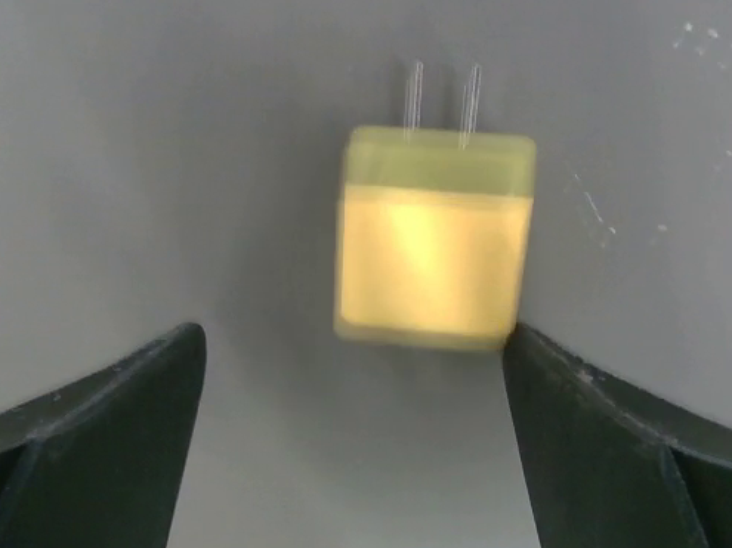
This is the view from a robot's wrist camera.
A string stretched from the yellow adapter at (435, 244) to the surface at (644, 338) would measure 0.064 m.
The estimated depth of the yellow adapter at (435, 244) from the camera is 0.128 m.
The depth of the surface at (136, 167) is 0.158 m.
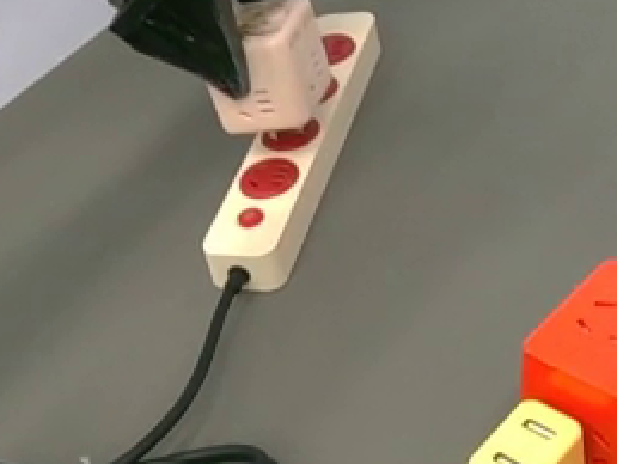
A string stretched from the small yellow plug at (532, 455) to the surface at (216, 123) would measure 0.406 m.
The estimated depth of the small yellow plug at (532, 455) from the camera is 0.346 m.
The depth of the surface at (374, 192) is 0.594 m.
